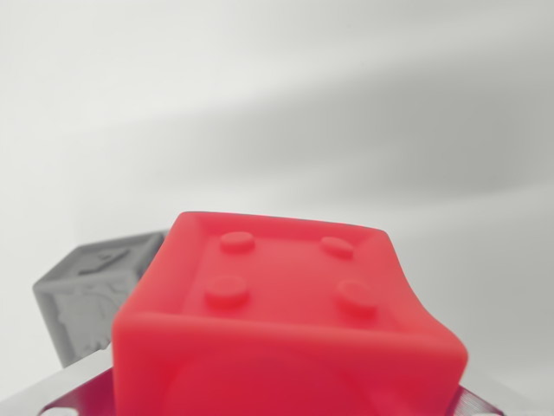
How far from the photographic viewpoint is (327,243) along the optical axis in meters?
0.095

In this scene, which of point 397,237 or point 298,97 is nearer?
point 298,97

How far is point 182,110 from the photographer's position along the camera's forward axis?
0.247 meters

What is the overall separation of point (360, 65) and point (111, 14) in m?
0.135

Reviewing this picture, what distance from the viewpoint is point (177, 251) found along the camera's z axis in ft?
0.281

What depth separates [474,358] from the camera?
295 mm

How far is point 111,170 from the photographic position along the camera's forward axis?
0.257 m

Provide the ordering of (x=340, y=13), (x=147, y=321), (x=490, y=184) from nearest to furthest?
(x=147, y=321)
(x=340, y=13)
(x=490, y=184)

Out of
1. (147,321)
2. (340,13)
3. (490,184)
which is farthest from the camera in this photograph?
(490,184)

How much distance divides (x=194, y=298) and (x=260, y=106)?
0.187 meters

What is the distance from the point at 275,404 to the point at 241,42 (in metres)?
0.206

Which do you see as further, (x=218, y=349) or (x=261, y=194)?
(x=261, y=194)

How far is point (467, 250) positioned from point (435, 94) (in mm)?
97

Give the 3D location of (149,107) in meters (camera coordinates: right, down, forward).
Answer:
(-0.076, -0.057, 0.247)

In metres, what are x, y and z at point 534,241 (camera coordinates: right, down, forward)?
(0.153, 0.020, 0.270)

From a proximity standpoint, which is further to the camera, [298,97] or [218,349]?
[298,97]

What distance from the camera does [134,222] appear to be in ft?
0.874

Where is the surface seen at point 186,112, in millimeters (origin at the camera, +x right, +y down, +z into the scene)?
(-55, -55, 247)

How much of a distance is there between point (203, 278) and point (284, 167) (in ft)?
0.595

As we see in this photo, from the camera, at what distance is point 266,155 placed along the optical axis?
0.254 meters

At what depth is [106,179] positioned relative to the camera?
0.259m

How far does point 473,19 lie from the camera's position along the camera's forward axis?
0.233 metres

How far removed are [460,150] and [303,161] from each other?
0.296 ft
